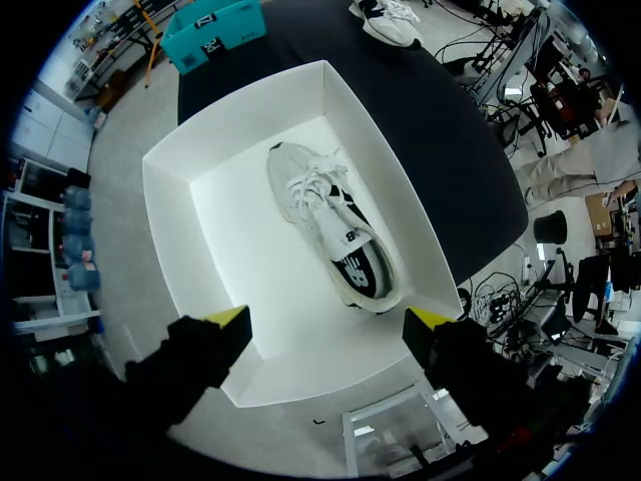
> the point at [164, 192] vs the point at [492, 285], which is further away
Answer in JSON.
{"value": "point at [492, 285]"}
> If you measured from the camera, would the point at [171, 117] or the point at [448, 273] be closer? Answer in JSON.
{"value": "point at [448, 273]"}
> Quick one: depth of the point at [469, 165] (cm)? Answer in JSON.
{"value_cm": 35}
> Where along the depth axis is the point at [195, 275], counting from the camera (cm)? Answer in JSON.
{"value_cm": 27}
